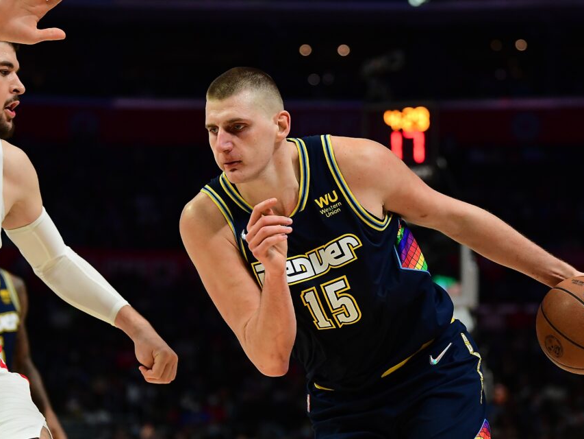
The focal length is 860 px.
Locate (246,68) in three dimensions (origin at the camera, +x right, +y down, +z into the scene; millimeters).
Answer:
(-193, -642, 3662)

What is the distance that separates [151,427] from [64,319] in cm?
638

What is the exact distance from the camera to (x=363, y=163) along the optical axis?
3.71 metres

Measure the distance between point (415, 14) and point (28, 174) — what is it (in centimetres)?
1773

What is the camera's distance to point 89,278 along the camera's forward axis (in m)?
3.86

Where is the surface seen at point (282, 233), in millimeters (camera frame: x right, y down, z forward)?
(-34, 50, 3075)

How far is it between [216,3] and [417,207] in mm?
17257

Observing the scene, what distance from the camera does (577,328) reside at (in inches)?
150

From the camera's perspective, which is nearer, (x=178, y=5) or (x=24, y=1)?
(x=24, y=1)

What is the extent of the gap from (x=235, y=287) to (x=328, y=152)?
2.40 ft

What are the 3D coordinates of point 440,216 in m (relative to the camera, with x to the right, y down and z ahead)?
(0.66, -0.01, 3.81)

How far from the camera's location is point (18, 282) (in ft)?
18.7

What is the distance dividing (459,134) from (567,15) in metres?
4.01

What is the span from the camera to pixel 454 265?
31.5 ft

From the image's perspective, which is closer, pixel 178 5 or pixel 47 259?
pixel 47 259

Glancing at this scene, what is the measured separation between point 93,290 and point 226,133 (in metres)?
0.97

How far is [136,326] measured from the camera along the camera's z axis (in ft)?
12.1

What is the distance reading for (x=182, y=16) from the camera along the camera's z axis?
20.8 m

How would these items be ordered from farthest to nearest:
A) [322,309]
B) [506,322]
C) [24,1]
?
1. [506,322]
2. [322,309]
3. [24,1]

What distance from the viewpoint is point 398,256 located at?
12.4 ft

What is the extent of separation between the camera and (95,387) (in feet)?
52.8

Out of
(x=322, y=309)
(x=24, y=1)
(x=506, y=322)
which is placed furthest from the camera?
(x=506, y=322)
